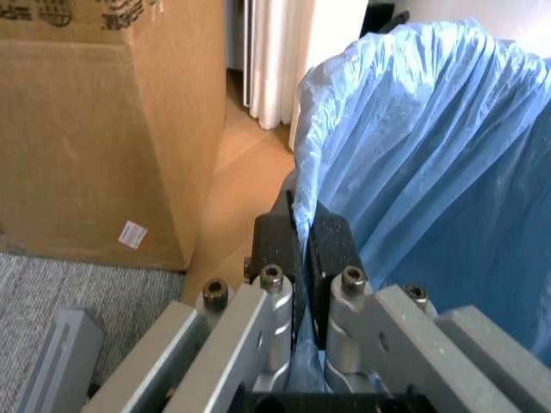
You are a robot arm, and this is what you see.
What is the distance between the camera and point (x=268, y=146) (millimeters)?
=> 600 millimeters
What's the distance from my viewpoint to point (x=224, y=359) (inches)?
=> 2.5 inches
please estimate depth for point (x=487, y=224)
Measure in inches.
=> 8.4 inches
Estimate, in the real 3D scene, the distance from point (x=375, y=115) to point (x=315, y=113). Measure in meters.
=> 0.062 meters
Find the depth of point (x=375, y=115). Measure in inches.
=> 6.6 inches
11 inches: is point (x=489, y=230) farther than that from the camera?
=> No
